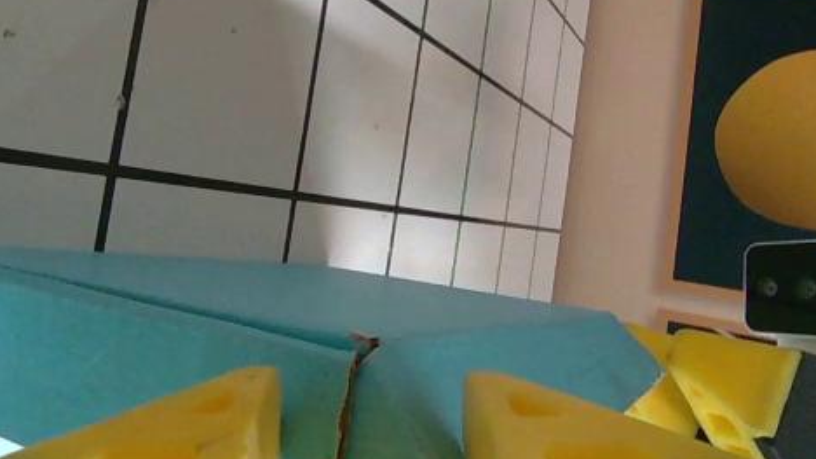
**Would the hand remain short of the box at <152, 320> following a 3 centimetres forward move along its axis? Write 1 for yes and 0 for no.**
0

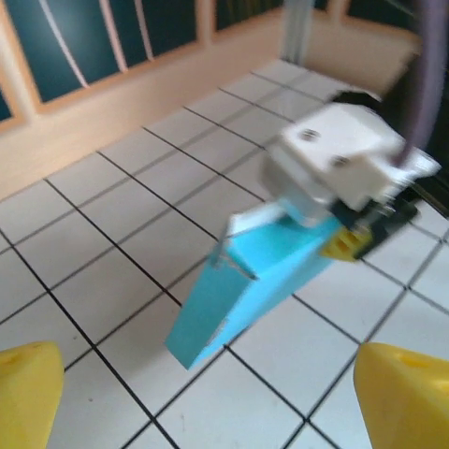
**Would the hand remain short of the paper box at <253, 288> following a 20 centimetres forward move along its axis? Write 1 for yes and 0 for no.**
0

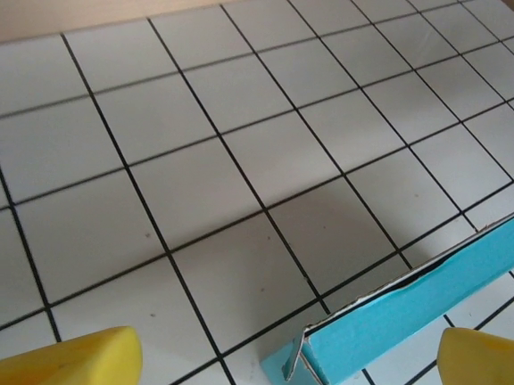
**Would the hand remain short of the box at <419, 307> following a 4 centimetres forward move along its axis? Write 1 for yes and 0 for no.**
1

